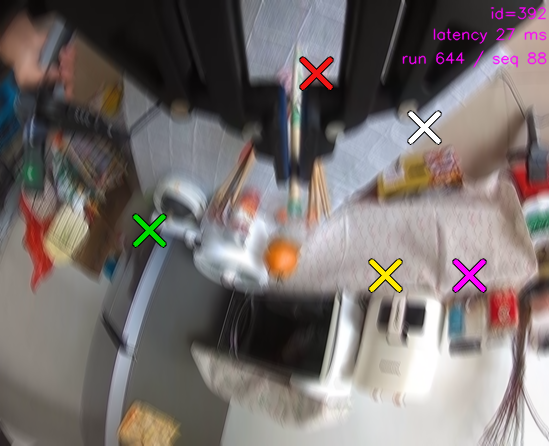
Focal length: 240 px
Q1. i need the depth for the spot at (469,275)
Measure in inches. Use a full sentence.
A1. The estimated depth of the spot at (469,275) from the camera is 16.4in.

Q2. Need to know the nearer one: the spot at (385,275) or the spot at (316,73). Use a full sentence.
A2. Out of the spot at (385,275) and the spot at (316,73), closest to the camera is the spot at (316,73).

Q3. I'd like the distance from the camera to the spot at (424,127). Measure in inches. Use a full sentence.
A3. Looking through the camera, the spot at (424,127) is about 12.5in away.

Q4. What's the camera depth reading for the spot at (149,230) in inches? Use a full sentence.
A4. Looking through the camera, the spot at (149,230) is about 43.8in away.

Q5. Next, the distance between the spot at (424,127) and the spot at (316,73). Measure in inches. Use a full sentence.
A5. The distance of the spot at (424,127) from the spot at (316,73) is about 8.0in.

